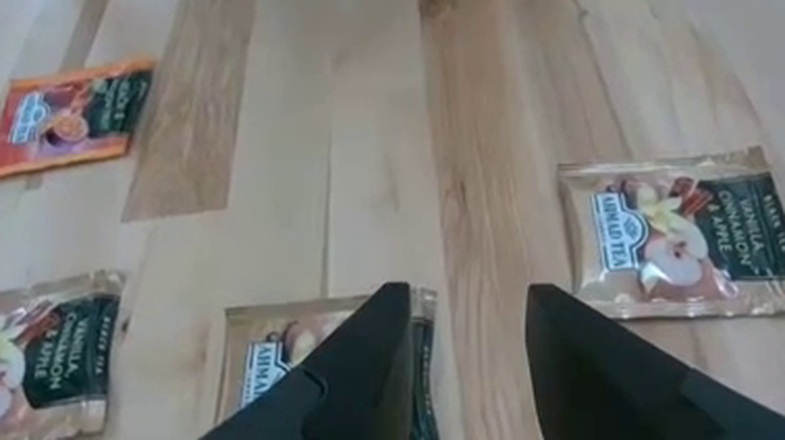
Input: What is the remaining forward travel for the fingers to reach the pale sachet seen at [684, 235]?
A: 12 cm B: 7 cm C: 4 cm D: 3 cm
Output: A
Input: Determine whether the pale sachet seen at [684, 235] is positioned to the right of the gripper in the frame.
A: No B: Yes
Output: B
